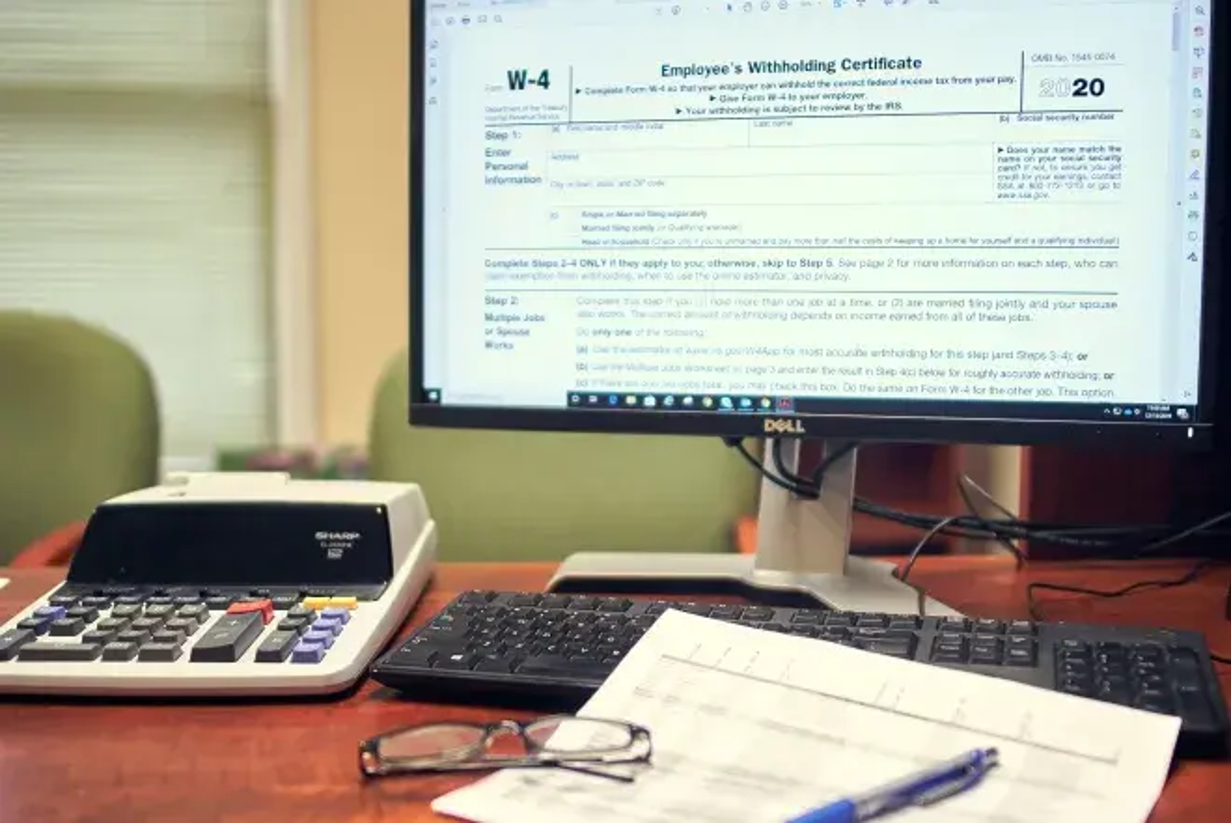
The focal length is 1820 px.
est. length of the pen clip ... 0.04 m
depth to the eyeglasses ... 0.88 m
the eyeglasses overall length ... 0.14 m
